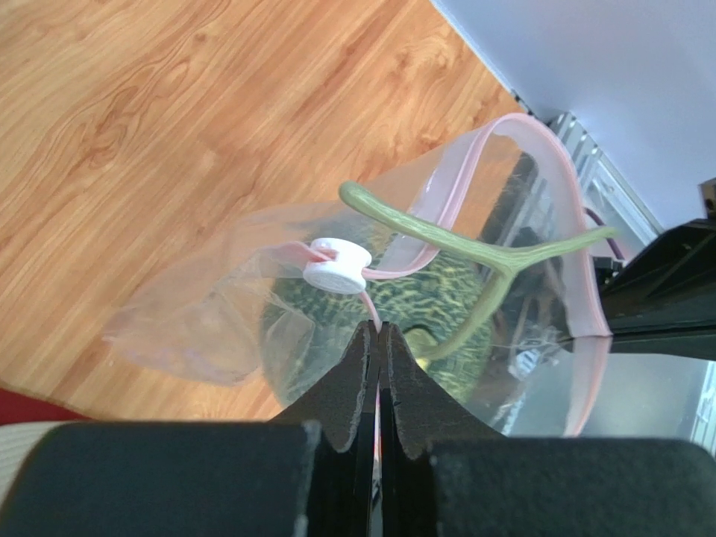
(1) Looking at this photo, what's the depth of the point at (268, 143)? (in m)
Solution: 0.484 meters
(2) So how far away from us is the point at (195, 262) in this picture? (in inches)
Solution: 16.9 inches
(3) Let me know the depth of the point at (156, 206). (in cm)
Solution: 42.9 centimeters
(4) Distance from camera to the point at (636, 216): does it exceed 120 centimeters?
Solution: no
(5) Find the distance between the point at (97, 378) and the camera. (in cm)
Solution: 39.4 centimeters
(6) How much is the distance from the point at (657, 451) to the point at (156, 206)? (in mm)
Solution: 448 millimeters
